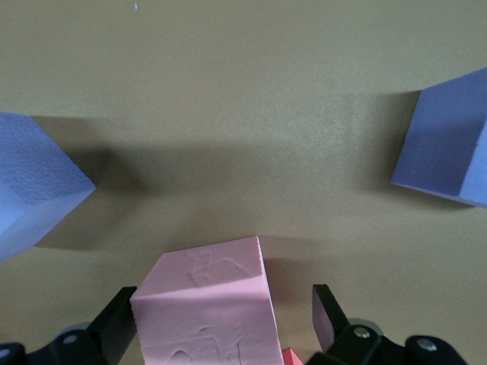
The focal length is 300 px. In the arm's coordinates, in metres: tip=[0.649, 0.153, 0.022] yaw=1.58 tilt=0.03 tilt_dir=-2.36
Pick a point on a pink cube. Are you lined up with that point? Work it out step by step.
Pink cube: pixel (206, 307)
Where the gripper would land: (225, 290)
Offset right in the image ≈ -0.006 m
Offset up in the image ≈ 0.009 m, after correcting for the viewing angle (in raw pixels, the point is below the landing spot)
Image right, in the arm's axes = (cos(yaw), sin(yaw)) = (cos(1.58), sin(1.58)) = (-0.009, 1.000)
Image up, in the arm's axes = (-sin(yaw), cos(yaw)) = (-1.000, -0.009)
Move = offset right * image right + offset up * image up = -0.006 * (-0.009, 1.000) + 0.009 * (-1.000, -0.009) = (-0.009, -0.006) m
Goal = tip + move = (0.649, 0.153) + (-0.009, -0.006) = (0.640, 0.147) m
Length of the move = sqrt((-0.009)^2 + (-0.006)^2) = 0.011 m
Lined up (within 0.02 m)? 0.011 < 0.02, so yes
